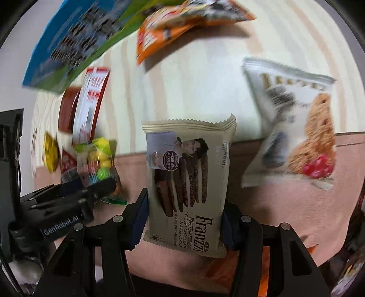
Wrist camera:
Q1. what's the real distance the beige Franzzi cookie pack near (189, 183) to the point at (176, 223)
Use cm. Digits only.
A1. 3.1

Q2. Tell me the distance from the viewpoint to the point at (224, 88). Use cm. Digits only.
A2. 10.2

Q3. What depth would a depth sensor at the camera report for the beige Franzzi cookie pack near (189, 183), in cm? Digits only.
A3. 8.3

